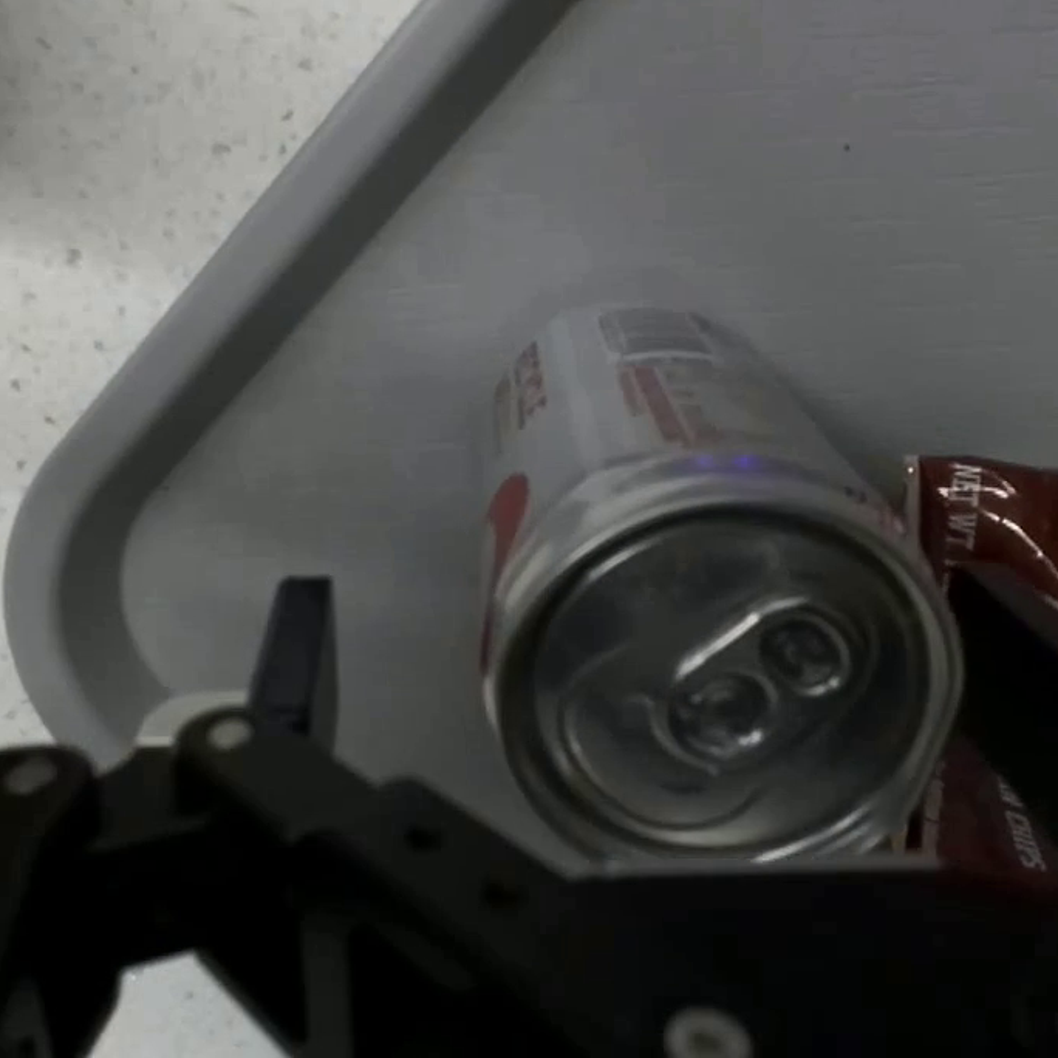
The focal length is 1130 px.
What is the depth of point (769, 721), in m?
0.134
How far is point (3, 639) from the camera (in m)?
0.255
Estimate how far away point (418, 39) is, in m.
0.191
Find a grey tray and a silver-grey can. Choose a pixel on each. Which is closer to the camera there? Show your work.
Grey tray: pixel (1010, 166), depth ≈ 21.1 cm
Silver-grey can: pixel (721, 638), depth ≈ 13.1 cm
Compare the depths: 13.1 < 21.1
Answer: silver-grey can
